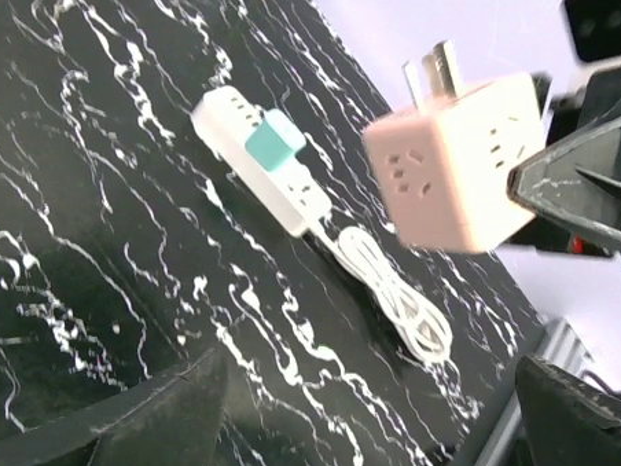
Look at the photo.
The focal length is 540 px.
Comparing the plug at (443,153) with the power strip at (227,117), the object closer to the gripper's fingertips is the plug.
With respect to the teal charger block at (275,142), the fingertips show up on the right side of the frame.
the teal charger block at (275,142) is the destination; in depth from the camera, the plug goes farther
